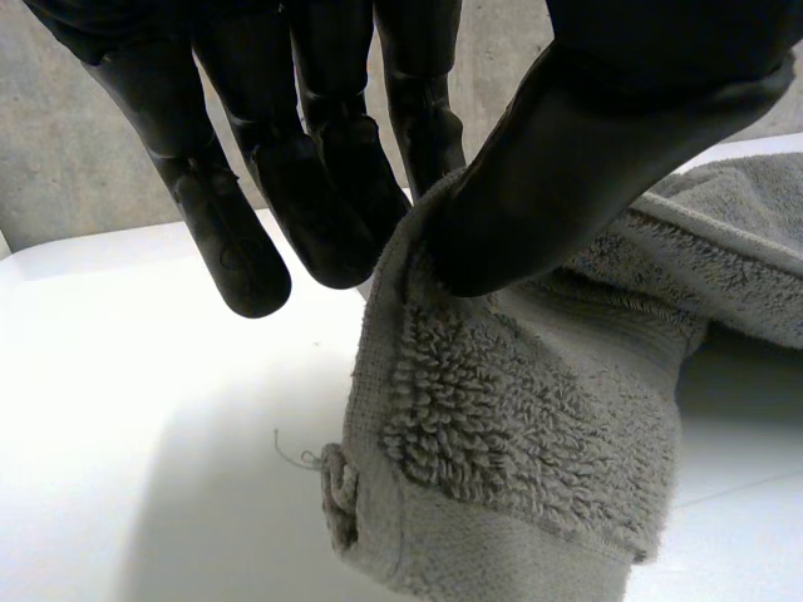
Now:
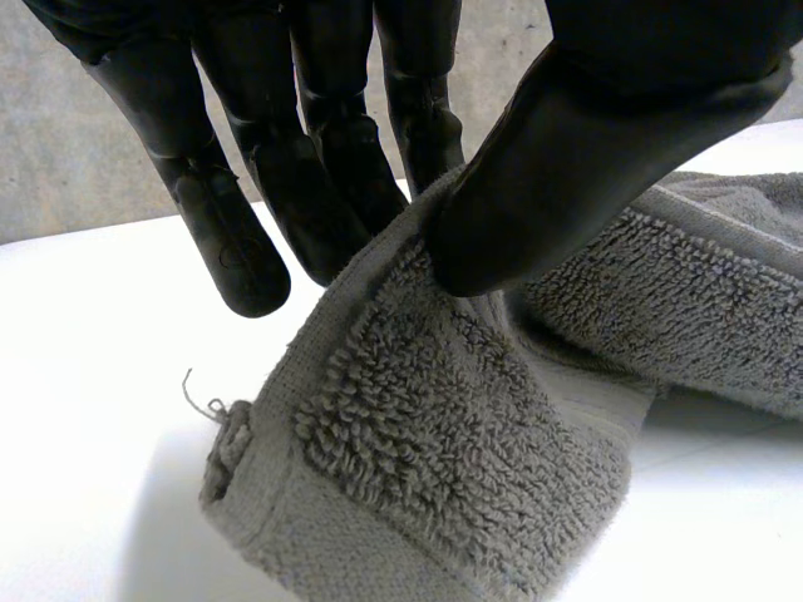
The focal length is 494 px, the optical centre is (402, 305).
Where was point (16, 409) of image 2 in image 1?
[68, 411]
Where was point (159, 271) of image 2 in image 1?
[197, 274]
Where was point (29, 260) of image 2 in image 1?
[70, 259]
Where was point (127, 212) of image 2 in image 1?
[162, 213]
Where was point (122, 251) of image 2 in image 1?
[159, 253]
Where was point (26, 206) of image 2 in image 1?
[67, 206]
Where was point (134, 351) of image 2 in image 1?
[178, 356]
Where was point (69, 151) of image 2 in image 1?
[109, 153]
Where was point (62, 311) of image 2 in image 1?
[105, 313]
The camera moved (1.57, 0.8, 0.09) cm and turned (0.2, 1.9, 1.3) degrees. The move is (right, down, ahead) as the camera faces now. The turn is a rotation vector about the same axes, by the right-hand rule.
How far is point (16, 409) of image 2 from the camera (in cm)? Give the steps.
In image 1: (68, 411)
Lens distortion: small
Corrected for the turn = (68, 411) rotated by (-0.2, -1.9, -1.3) degrees = (46, 423)
Disparity in x = 46 - 16 = 30 px
Pixels from centre = 46 - 402 = -356 px
Depth = (focal length × move right - pixels from centre × move ahead) / disparity = (494 × 1.57 - (-356) × 0.09) / 30 = (775.58 - (-32.04)) / 30 = 807.62 / 30 = 26.9 cm
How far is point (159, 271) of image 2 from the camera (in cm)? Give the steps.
In image 1: (197, 274)
Lens distortion: small
Corrected for the turn = (197, 274) rotated by (-0.2, -1.9, -1.3) degrees = (177, 280)
Disparity in x = 177 - 159 = 18 px
Pixels from centre = 177 - 402 = -225 px
Depth = (focal length × move right - pixels from centre × move ahead) / disparity = (494 × 1.57 - (-225) × 0.09) / 18 = (775.58 - (-20.25)) / 18 = 795.83 / 18 = 44.2 cm
